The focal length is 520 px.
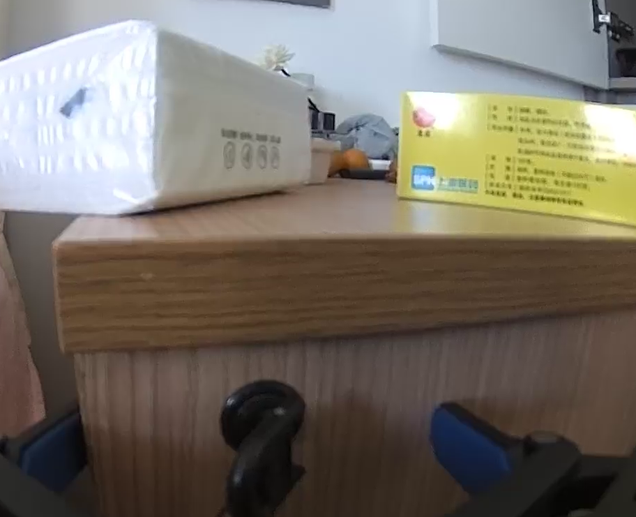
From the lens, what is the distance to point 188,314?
0.112m

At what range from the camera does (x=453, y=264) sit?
133 millimetres

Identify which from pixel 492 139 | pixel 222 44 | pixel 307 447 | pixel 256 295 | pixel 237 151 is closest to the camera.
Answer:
pixel 256 295

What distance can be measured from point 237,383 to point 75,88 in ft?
0.331

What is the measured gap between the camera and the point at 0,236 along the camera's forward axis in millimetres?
402

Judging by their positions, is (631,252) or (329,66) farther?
(329,66)

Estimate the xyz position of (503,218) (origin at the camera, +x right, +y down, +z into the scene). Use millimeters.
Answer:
(68, -15, 180)

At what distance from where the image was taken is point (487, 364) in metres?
0.156

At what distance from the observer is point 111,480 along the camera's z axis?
122 mm

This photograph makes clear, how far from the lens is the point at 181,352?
121 mm

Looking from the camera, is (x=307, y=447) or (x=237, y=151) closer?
(x=307, y=447)

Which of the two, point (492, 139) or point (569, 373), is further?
point (492, 139)

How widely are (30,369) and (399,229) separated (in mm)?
302

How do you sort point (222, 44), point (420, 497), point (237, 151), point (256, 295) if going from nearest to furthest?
point (256, 295) < point (420, 497) < point (237, 151) < point (222, 44)

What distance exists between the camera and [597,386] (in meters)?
0.182

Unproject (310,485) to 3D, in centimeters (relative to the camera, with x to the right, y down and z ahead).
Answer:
(-0.1, 6.7, 14.4)

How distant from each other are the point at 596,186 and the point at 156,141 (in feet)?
0.598

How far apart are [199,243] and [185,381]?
0.121 ft

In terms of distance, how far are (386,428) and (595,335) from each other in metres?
0.091

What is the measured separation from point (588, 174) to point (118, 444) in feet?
0.692

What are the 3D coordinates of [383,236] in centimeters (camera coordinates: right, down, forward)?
(1.6, -0.5, 12.5)

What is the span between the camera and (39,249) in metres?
0.486

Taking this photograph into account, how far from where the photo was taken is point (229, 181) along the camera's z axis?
0.586 feet
